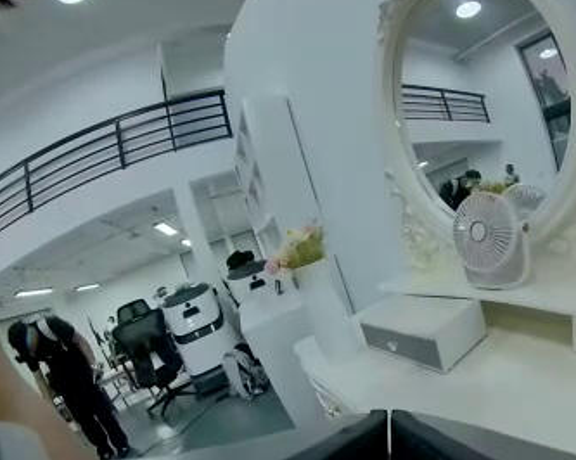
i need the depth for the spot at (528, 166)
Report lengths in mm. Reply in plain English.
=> It's roughly 356 millimetres from the lens.
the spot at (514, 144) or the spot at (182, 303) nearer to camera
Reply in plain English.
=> It's the spot at (514, 144).
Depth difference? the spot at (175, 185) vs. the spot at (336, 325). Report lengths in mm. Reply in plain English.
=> by 3061 millimetres
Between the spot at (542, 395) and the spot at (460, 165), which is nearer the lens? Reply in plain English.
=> The spot at (542, 395) is nearer.
